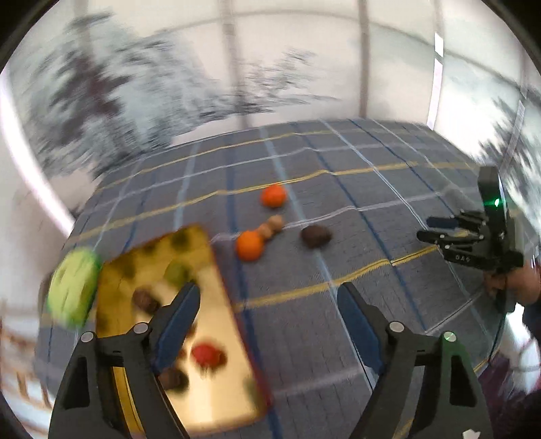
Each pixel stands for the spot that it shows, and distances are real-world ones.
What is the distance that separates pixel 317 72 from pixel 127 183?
2.431ft

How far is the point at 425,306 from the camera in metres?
0.191

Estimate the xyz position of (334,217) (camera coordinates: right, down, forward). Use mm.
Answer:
(102, -17, 308)

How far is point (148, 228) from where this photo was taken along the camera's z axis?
13.33 inches

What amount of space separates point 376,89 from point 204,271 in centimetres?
90.9

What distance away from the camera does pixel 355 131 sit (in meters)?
0.539

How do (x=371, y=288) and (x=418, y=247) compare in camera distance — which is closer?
(x=371, y=288)

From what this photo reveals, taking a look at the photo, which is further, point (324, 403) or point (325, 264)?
point (325, 264)

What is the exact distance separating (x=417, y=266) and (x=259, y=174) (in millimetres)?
332

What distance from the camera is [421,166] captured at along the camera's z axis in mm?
396

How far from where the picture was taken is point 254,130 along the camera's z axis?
1.949 feet

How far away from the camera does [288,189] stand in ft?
1.212

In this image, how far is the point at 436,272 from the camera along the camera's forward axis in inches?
8.58

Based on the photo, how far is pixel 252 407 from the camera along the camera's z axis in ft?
0.489

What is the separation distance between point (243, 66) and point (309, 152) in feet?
1.414

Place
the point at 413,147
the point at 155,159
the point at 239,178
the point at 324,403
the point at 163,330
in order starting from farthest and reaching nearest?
the point at 155,159, the point at 413,147, the point at 239,178, the point at 324,403, the point at 163,330

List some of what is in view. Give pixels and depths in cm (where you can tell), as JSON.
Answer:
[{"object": "dark brown fruit", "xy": [316, 235], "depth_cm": 25.9}, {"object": "green tissue pack", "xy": [73, 287]}]

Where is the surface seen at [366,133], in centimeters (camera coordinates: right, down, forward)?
(29.4, -28.9, 52.9)
